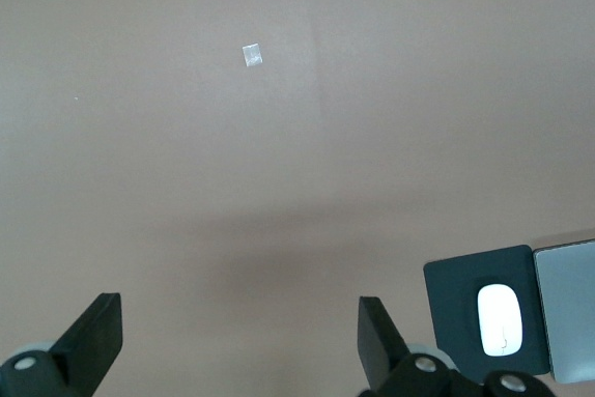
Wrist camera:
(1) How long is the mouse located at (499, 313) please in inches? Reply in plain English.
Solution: I make the mouse located at (499, 313) about 4.4in.
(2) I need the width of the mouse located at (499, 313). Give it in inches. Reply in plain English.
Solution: Looks like 2.4in.
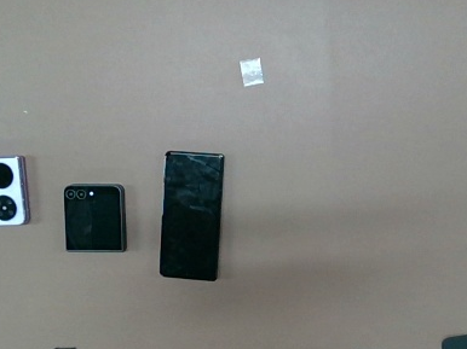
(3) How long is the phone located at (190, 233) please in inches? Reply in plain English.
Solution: I make the phone located at (190, 233) about 6.0in.
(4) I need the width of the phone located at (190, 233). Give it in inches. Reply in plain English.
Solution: Looks like 2.7in.
